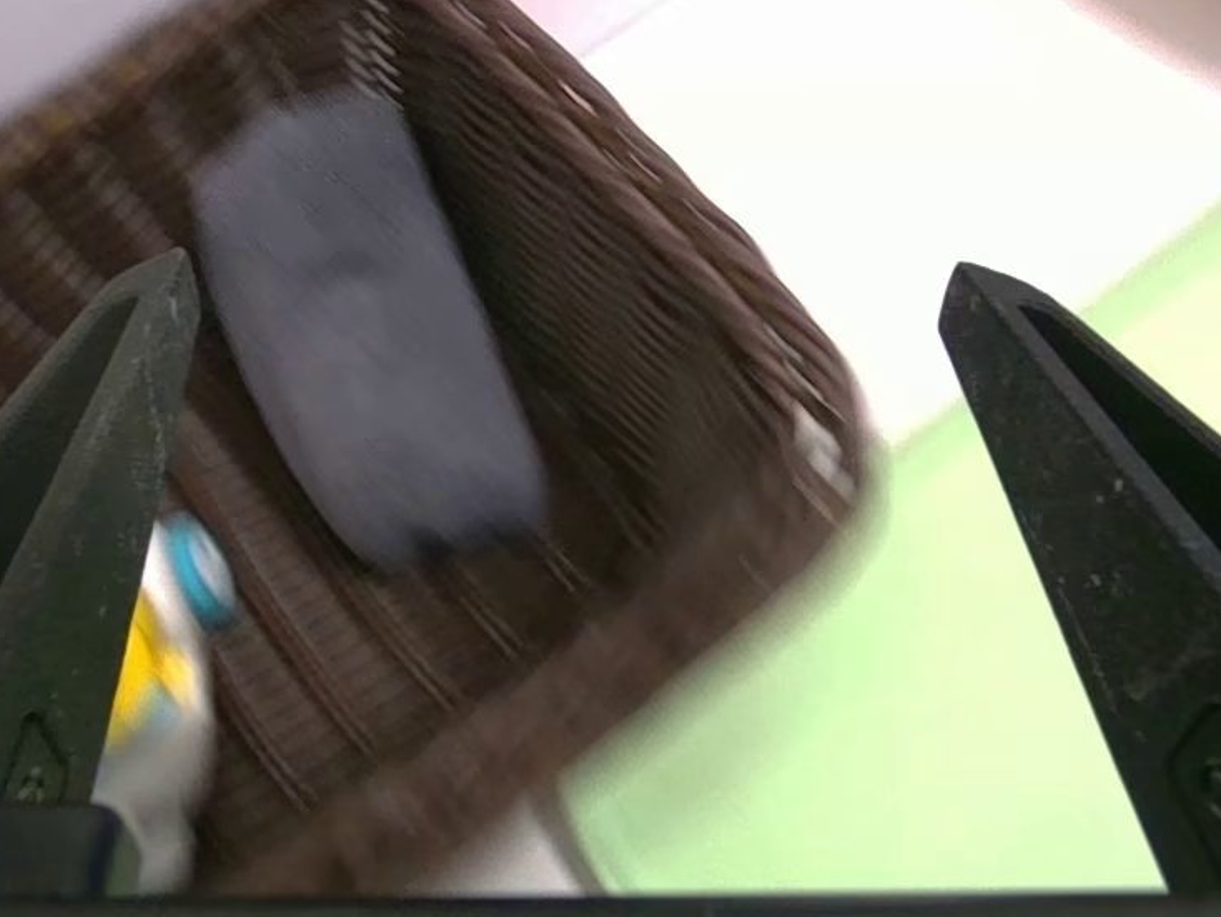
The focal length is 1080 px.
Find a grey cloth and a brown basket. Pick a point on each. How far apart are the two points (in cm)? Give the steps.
Grey cloth: at (346, 307), depth: about 25.2 cm
Brown basket: at (421, 686), depth: about 27.5 cm
Offset in the image plane: about 9.8 cm
Depth offset = 27.5 - 25.2 = 2.3 cm
Total distance = sqrt(offset in the image plane^2 + depth offset^2) = sqrt(9.8^2 + 2.3^2) = 10.1 cm
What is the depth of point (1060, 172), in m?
0.31
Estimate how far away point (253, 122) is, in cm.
27.9
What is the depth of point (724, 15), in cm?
37.1
